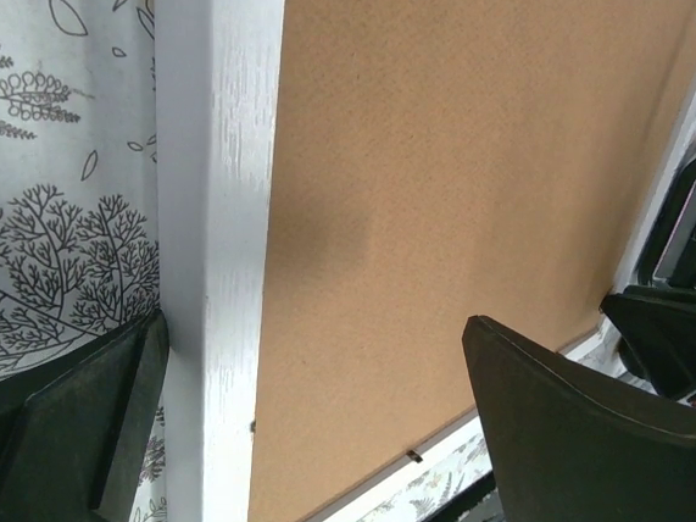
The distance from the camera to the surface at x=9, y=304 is 11.9 centimeters.
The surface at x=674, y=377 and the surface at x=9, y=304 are 36.6 centimeters apart.
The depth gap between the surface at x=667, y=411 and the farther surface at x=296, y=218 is 7.3 centimeters.
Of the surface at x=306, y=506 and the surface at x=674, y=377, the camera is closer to the surface at x=306, y=506.
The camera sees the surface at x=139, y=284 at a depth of 14.1 centimeters.
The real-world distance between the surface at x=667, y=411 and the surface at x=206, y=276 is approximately 9.9 centimeters.
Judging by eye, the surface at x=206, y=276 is 13.0 centimeters from the camera.
